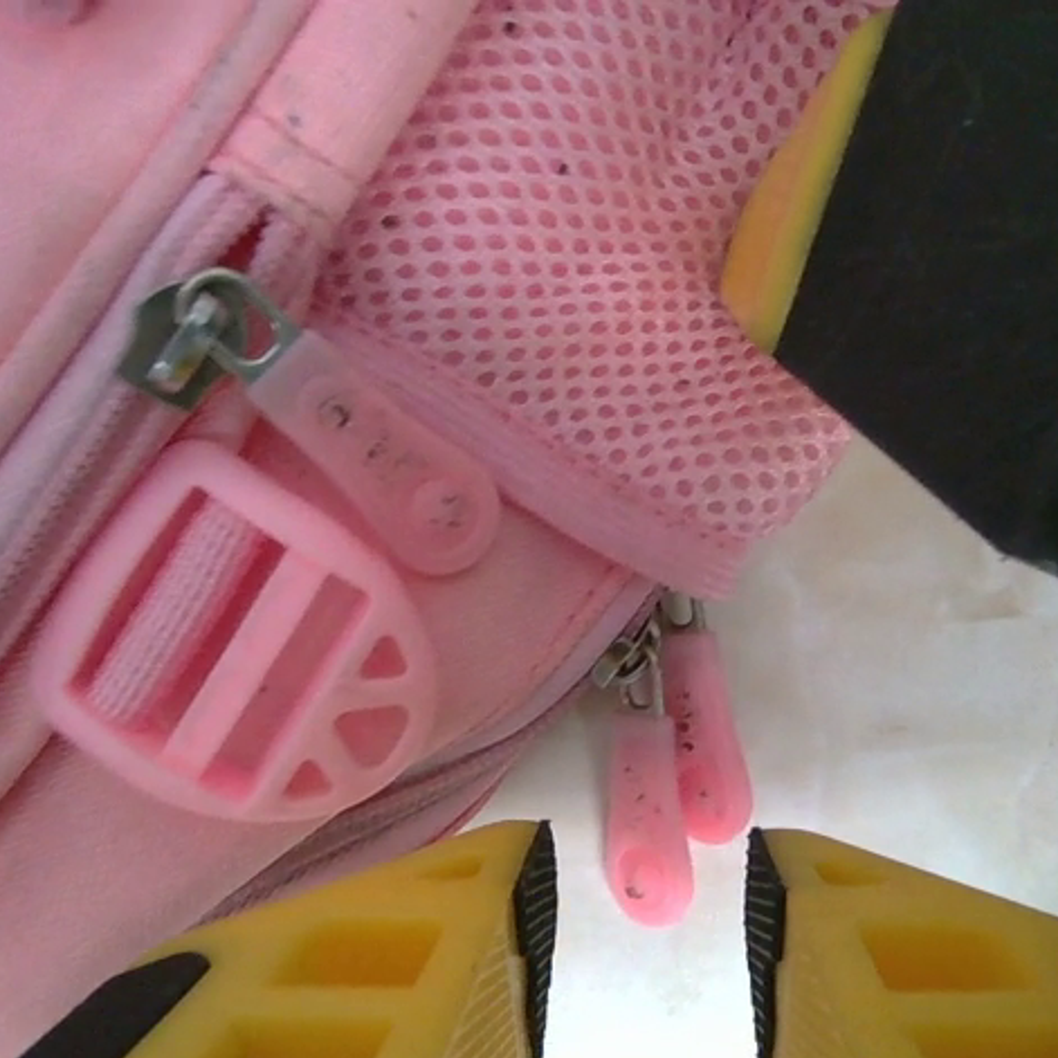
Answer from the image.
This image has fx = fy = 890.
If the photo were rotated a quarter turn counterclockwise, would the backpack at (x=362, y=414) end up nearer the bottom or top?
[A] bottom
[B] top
A
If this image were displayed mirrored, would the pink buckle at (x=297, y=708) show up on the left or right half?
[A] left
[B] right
B
